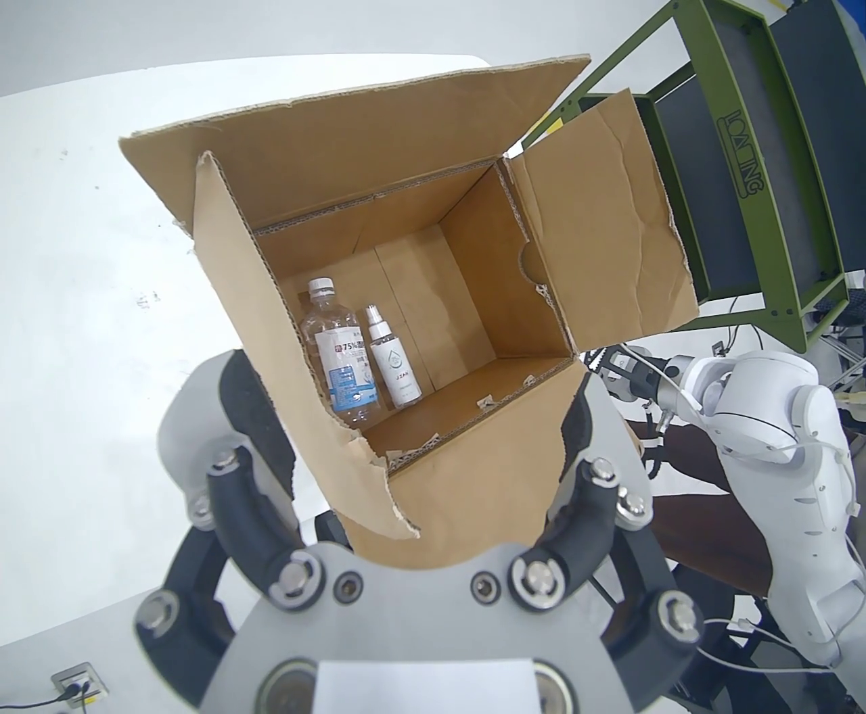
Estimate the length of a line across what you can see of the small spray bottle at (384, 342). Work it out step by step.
Real span ≈ 14.1 cm
Opposite edges: (368, 305), (411, 404)
Span in pixels = √((411 − 368)² + (404 − 305)²) = 108 px
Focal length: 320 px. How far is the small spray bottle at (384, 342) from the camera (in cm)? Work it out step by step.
Distance = focal length × real span / span in pixels = 320 × 14.1 / 108 = 41.8 cm
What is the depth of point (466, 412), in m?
0.338
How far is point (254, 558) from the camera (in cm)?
6.1
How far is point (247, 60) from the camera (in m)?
0.394
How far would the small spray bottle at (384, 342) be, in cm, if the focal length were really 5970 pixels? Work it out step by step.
Distance = focal length × real span / span in pixels = 5970 × 14.1 / 108 = 779.4 cm
